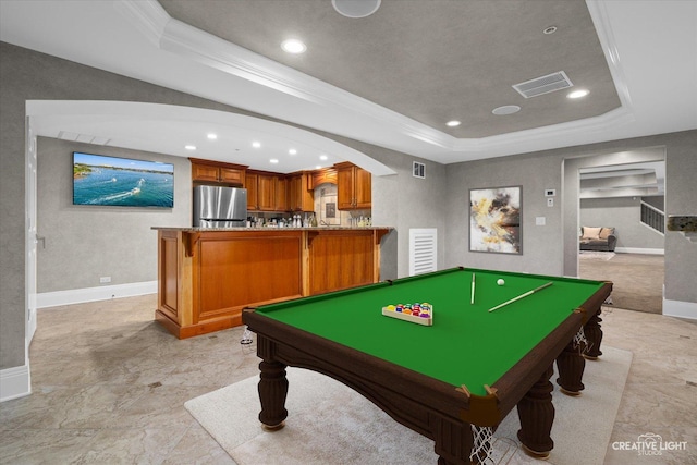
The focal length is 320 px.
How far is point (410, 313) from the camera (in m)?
1.560
